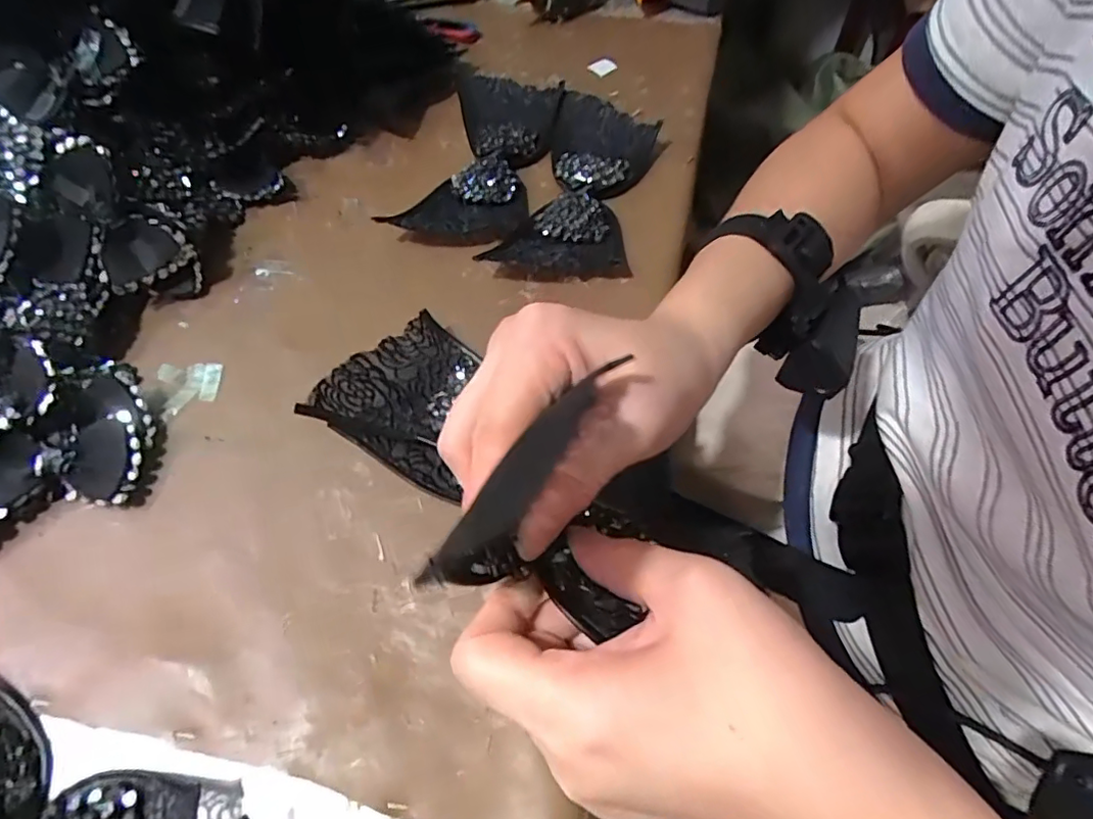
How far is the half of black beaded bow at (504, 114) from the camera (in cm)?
49.9
